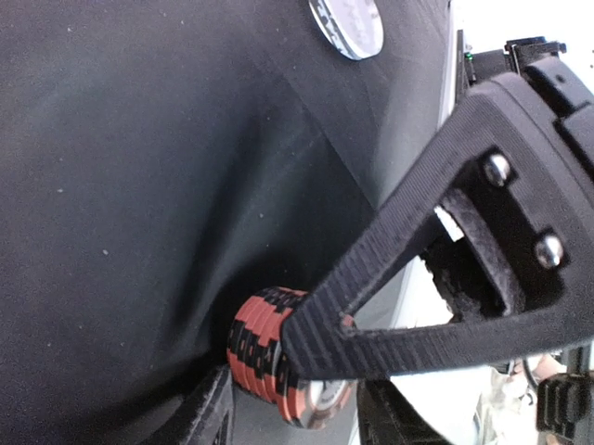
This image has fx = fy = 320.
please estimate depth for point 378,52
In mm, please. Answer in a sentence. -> The range from the camera to point 378,52 is 164 millimeters.
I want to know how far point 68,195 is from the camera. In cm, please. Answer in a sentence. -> From where the picture was taken, point 68,195 is about 6.3 centimeters away.
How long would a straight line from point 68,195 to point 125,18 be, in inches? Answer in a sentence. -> A string stretched from point 68,195 to point 125,18 would measure 2.1 inches.
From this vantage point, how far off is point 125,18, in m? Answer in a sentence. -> Seen from the camera, point 125,18 lies at a depth of 0.070 meters.
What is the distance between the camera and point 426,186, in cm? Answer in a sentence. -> Along the camera's viewing axis, point 426,186 is 6.3 centimeters out.
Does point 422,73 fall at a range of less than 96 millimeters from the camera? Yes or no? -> No.
